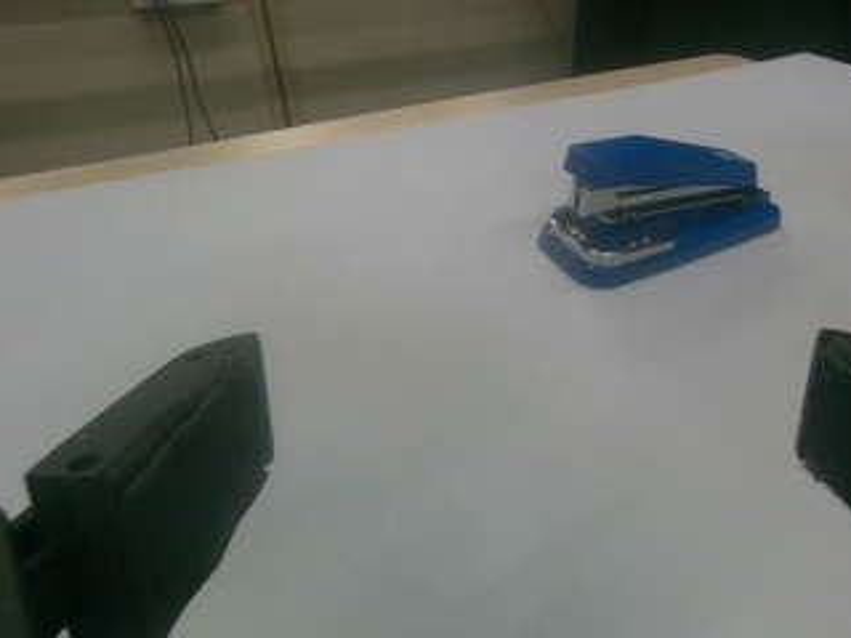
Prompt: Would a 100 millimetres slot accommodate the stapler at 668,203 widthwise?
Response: yes

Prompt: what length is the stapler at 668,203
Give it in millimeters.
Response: 119 millimetres

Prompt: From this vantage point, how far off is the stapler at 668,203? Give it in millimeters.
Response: 292 millimetres

